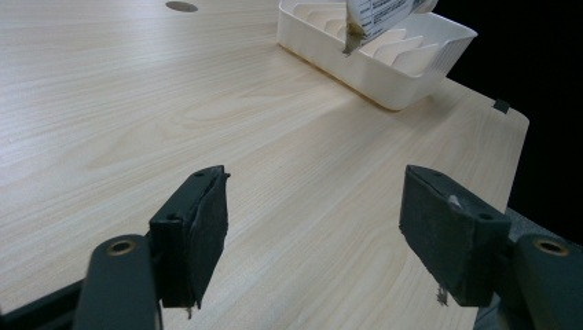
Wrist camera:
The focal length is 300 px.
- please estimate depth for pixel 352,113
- 338 mm
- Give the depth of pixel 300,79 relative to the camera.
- 373 mm
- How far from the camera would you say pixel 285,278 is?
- 173 mm
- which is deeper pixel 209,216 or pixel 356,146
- pixel 356,146
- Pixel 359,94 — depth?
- 379 mm
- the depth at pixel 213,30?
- 431 mm
